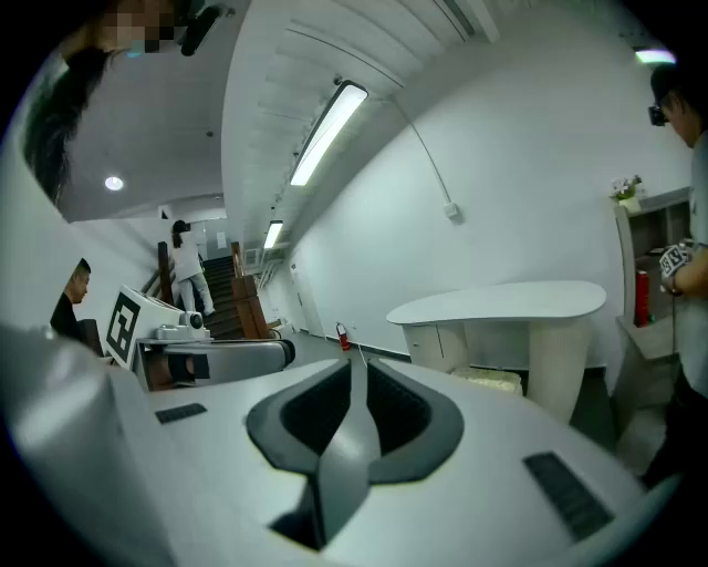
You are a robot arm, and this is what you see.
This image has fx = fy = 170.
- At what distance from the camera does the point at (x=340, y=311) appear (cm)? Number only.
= 241.2
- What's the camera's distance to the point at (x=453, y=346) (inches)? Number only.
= 32.9
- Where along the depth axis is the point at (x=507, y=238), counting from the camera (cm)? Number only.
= 79.9
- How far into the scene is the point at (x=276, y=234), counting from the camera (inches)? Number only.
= 107.0
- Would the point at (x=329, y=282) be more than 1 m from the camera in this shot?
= Yes.
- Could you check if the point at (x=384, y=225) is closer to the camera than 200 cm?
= Yes.
